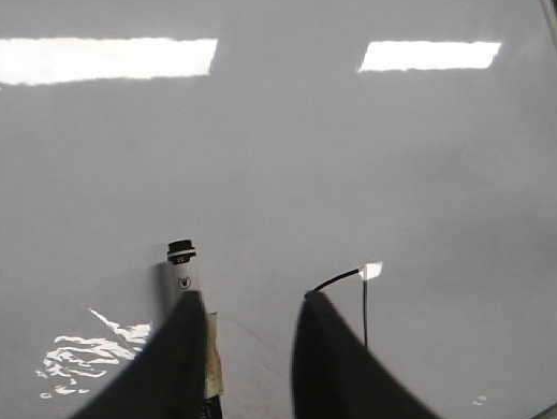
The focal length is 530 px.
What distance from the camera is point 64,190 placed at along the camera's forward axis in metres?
0.27

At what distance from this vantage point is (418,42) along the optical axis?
17.37 inches

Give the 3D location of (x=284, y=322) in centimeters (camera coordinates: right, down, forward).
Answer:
(0.4, 6.8, 32.6)

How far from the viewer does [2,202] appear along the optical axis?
25.4 cm

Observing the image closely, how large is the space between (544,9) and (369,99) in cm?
29.1

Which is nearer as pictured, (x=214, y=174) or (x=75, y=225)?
(x=75, y=225)

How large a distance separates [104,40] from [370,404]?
0.27m

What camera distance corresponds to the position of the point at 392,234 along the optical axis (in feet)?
1.27

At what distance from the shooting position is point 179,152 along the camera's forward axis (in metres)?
0.31

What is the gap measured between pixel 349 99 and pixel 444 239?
13.0cm

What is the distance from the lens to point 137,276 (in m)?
0.28

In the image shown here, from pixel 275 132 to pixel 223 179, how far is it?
52 mm

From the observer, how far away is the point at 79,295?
0.875 ft

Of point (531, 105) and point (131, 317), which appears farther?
point (531, 105)

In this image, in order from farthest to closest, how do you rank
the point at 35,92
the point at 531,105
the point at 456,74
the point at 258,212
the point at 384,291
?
the point at 531,105 → the point at 456,74 → the point at 384,291 → the point at 258,212 → the point at 35,92

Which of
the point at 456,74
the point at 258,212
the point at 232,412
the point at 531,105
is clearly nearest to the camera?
the point at 232,412

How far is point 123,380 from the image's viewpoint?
0.256ft

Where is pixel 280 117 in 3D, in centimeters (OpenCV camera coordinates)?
(0.1, -6.2, 35.2)

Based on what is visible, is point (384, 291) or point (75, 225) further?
point (384, 291)

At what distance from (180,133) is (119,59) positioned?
5.4 cm

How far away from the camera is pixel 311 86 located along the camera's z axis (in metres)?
0.37

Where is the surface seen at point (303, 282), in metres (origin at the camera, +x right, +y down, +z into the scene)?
(0.015, 0.046, 0.339)

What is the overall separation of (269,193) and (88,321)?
0.433 feet
